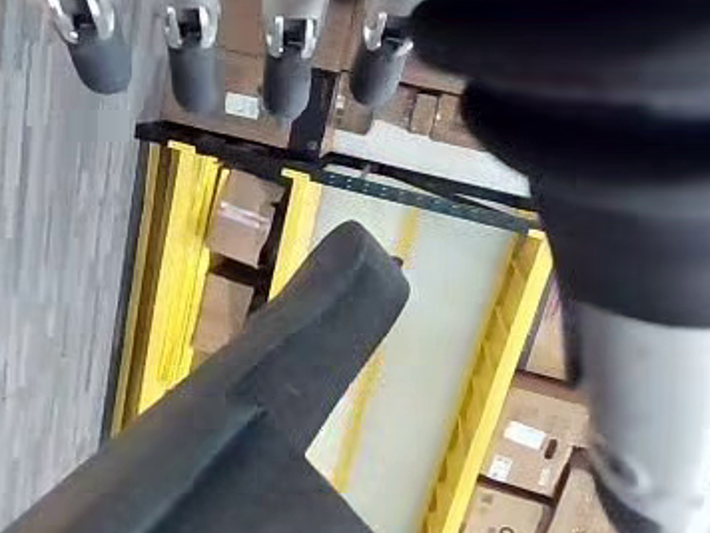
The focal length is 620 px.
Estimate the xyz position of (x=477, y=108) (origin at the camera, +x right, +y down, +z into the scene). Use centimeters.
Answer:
(1.5, -1.9, 7.8)

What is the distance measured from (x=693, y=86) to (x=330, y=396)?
4.71 inches

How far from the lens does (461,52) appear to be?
6.8 centimetres

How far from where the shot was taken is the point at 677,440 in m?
0.09

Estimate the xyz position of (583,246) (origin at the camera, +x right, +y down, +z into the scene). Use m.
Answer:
(0.026, -0.002, 0.076)

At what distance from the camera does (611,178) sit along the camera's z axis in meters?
0.07

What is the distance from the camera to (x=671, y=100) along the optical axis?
59 mm

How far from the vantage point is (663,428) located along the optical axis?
9.2cm

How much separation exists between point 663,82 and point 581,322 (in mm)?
39

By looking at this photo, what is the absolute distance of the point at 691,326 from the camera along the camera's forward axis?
2.99 inches

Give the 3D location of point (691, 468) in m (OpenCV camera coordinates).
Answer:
(0.047, 0.029, 0.098)

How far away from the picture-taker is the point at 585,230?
2.90 inches

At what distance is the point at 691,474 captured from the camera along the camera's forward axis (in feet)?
0.32

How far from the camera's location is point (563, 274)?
0.09 meters
